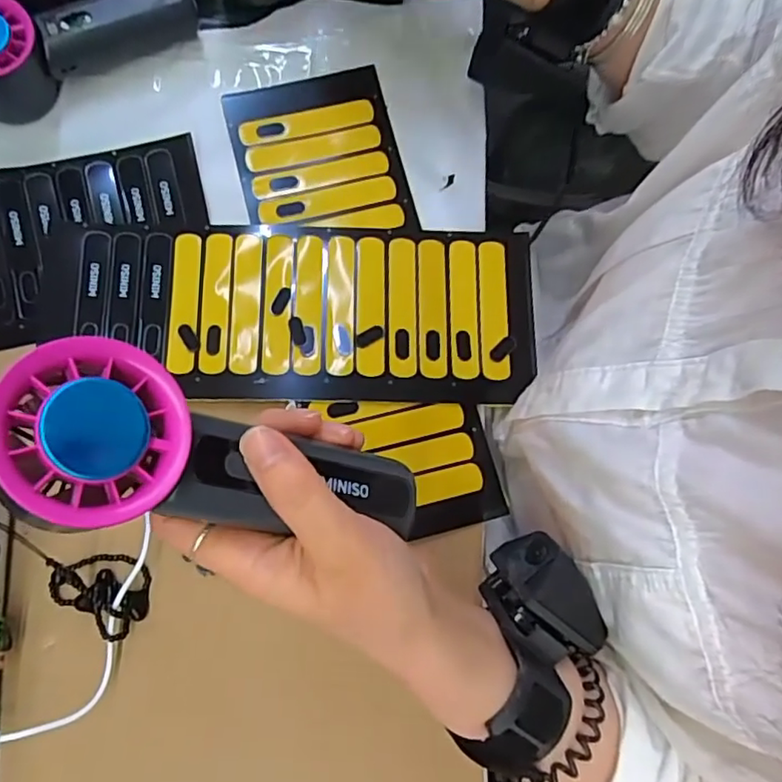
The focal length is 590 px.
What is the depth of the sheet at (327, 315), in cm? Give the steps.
Endpoints: (167, 310), (529, 317)
Physical size ≈ 22.5 cm
Size in pixels = sqrt((529 - 167)^2 + (317 - 310)^2) = 362 px
Depth = focal length * physical size / size in pixels = 590 * 22.5 / 362 = 36.7 cm
